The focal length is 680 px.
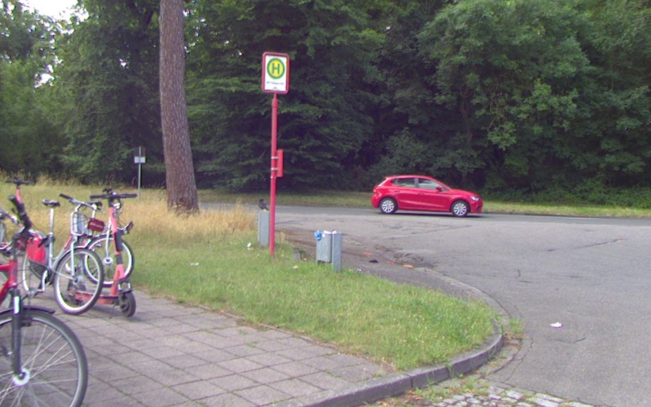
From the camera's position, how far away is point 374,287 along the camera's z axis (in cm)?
900

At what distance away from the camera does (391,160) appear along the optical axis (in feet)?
130

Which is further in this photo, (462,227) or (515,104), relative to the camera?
(515,104)

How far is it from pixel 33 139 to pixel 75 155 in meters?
6.68

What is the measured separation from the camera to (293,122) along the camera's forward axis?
32100 millimetres

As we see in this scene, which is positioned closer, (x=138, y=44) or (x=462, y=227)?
(x=462, y=227)

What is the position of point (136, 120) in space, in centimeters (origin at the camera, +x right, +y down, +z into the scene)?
(-1093, -461, 3824)

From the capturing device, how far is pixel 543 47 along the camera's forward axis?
37312mm

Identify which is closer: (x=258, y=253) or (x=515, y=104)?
(x=258, y=253)

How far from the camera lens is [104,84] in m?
33.5

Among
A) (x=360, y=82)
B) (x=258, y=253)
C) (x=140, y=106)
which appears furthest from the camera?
(x=360, y=82)

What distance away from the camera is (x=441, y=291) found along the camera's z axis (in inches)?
352

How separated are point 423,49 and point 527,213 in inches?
588

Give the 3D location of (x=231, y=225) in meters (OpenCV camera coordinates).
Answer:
(-2.24, 0.50, 15.95)

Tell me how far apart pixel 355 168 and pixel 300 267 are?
1281 inches

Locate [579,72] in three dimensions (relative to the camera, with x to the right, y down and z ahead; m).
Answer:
(14.02, -7.07, 40.32)

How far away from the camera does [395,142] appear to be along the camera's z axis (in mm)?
40492

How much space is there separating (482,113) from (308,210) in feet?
45.7

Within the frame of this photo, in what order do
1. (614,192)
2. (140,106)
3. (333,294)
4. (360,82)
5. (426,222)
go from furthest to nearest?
(360,82) → (614,192) → (140,106) → (426,222) → (333,294)

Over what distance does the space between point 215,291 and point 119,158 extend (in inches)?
1206

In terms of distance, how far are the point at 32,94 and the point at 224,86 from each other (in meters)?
21.9

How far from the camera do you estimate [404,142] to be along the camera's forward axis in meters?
39.8

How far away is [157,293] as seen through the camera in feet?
25.8
